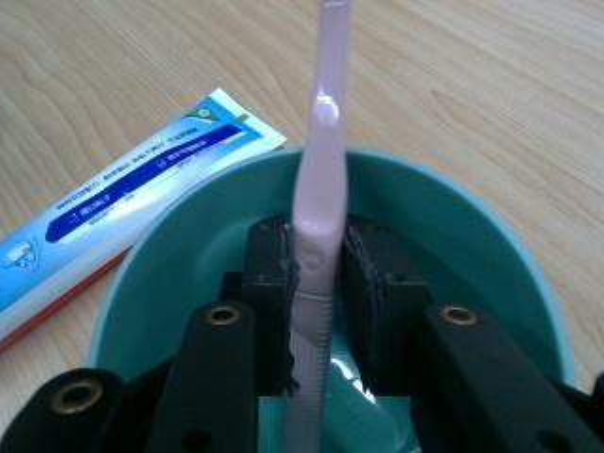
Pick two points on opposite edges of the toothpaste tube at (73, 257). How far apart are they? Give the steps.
Real size ~ 3.6 cm
Endpoints: (44, 214), (90, 281)
Size in pixels = sqrt((90 - 44)**2 + (281 - 214)**2) = 81 px
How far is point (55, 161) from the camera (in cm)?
24.2
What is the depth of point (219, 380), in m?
0.06
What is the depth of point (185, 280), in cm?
10.8
